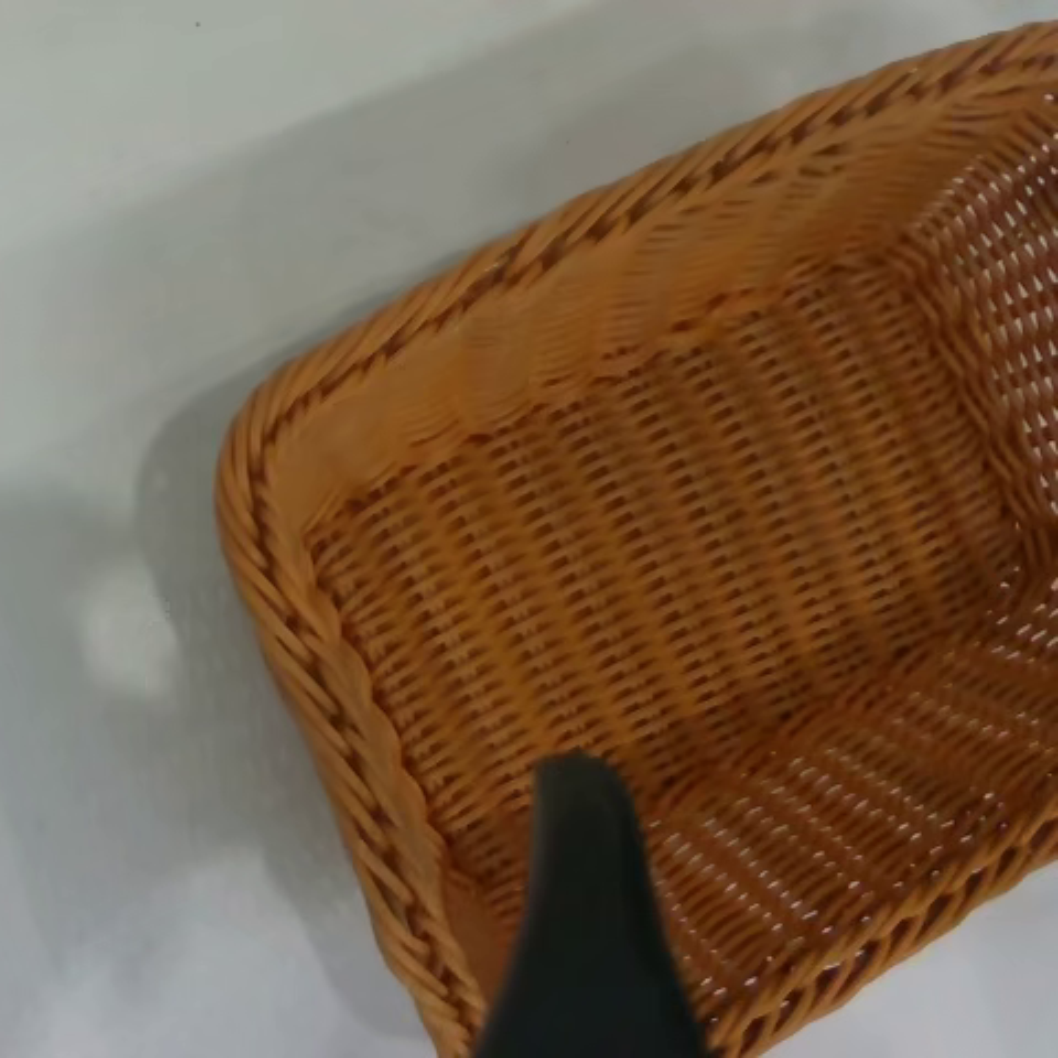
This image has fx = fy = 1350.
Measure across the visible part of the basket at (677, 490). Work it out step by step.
Real size ≈ 21.2 cm
Edge pixels: (601, 190), (903, 954)
Apparent size = √((903 − 601)² + (954 − 190)²) = 822 px
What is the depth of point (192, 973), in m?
0.391
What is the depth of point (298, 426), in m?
0.313
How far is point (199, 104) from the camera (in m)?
0.405
